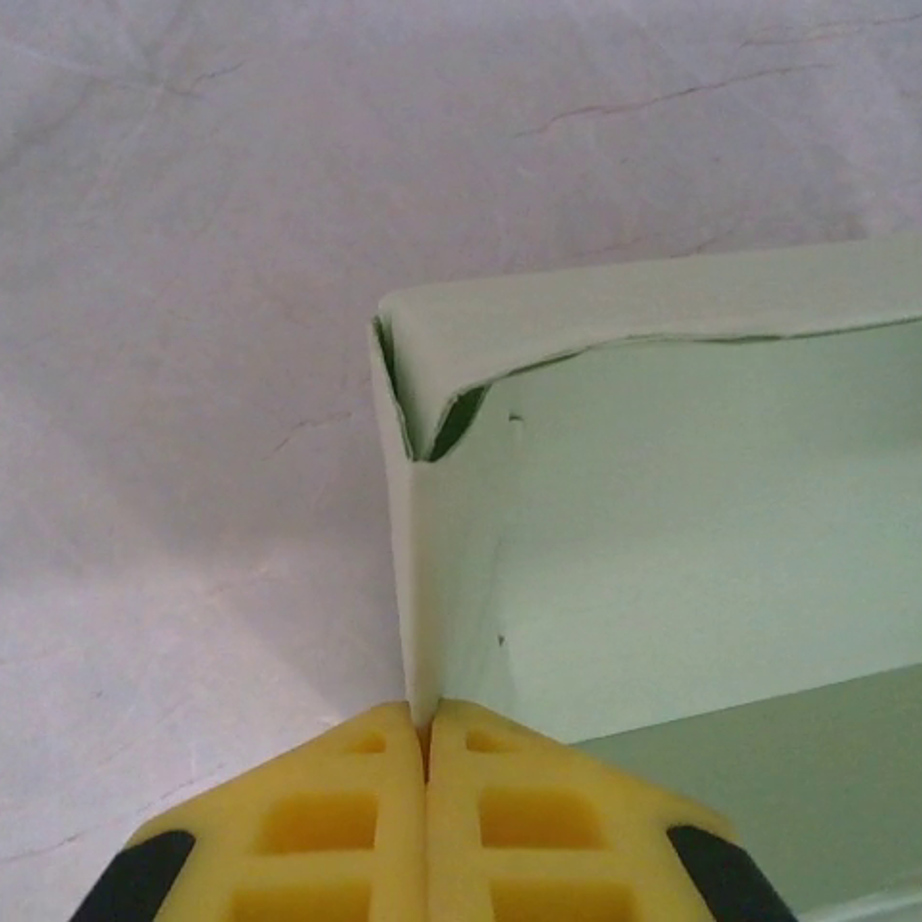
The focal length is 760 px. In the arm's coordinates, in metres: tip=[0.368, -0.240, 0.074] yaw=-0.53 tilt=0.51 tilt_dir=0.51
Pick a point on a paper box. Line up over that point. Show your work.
Paper box: pixel (721, 500)
Going straight down, the gripper lands at: (349, 641)
Error right in the picture ≈ 0.070 m
Error up in the picture ≈ 0.026 m
Picture right, in the arm's axes = (cos(yaw), sin(yaw)) = (cos(-0.53), sin(-0.53)) = (0.863, -0.506)
Picture up, in the arm's axes = (-sin(yaw), cos(yaw)) = (0.506, 0.863)
Move = error right * picture right + error up * picture up = 0.070 * (0.863, -0.506) + 0.026 * (0.506, 0.863) = (0.074, -0.013) m
New position = tip + move = (0.368, -0.240) + (0.074, -0.013) = (0.442, -0.253) m
Length of the move = sqrt(0.074^2 + (-0.013)^2) = 0.075 m
Lined up to begin with (within 0.02 m)? 0.075 >= 0.02, so no
